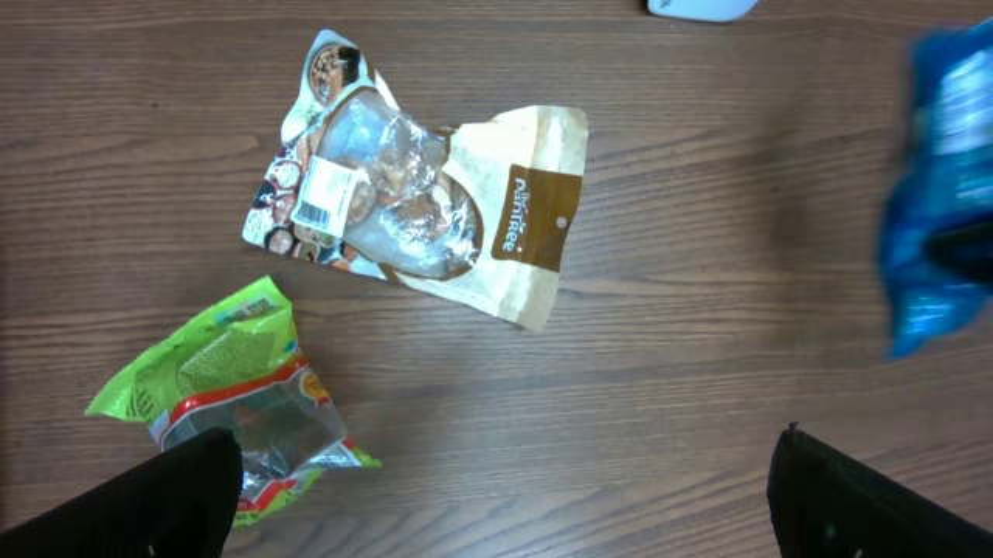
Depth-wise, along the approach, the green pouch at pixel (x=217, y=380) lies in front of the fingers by 176 mm.
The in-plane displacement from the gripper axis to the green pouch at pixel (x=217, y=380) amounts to 171 mm to the left and 117 mm down.
